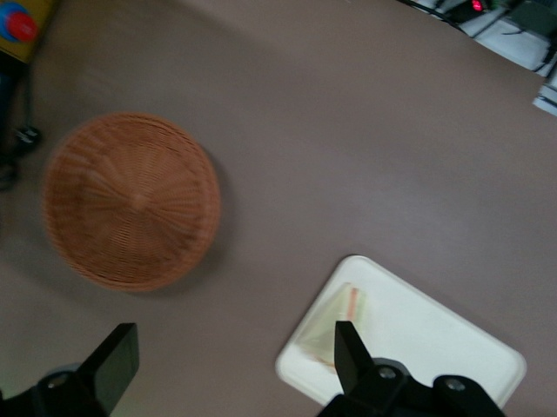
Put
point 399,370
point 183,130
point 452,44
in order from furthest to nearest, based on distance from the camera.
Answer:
1. point 452,44
2. point 183,130
3. point 399,370

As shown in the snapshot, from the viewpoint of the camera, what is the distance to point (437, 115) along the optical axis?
23.04 inches

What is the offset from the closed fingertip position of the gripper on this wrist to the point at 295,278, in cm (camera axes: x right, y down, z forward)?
(3.8, 6.5, 43.9)

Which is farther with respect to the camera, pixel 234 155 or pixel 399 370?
pixel 234 155

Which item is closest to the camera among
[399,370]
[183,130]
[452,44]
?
[399,370]

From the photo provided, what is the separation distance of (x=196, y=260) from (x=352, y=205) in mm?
284

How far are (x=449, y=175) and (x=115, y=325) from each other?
0.657 meters

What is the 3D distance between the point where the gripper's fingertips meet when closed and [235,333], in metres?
0.480

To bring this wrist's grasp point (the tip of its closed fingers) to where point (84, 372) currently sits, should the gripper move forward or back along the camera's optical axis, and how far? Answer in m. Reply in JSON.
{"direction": "back", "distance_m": 0.053}

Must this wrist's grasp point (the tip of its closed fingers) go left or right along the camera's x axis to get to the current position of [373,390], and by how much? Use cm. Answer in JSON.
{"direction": "right", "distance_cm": 3.9}

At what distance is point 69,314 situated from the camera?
2.021ft

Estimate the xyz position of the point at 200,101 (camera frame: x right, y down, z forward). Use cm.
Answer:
(-14.2, -19.8, 59.6)

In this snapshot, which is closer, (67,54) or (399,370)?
(399,370)

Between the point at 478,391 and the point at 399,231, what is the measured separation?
522 mm

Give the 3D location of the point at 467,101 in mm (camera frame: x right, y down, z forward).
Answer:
(325, -195, 583)

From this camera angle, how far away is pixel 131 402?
24.38 inches

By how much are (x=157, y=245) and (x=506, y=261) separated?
0.615 meters

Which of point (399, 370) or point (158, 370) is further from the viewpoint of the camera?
point (158, 370)

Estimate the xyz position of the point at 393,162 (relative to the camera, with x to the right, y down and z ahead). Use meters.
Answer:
(0.198, -0.088, 0.590)

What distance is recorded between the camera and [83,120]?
603 mm

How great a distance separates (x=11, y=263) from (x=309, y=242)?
546 millimetres

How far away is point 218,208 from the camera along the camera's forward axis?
0.559 m

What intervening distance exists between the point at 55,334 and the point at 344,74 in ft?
2.310

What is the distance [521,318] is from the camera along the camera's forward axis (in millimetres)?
593

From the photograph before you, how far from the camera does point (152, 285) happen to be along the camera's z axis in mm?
552

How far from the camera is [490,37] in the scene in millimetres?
574

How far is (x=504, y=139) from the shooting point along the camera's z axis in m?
0.583
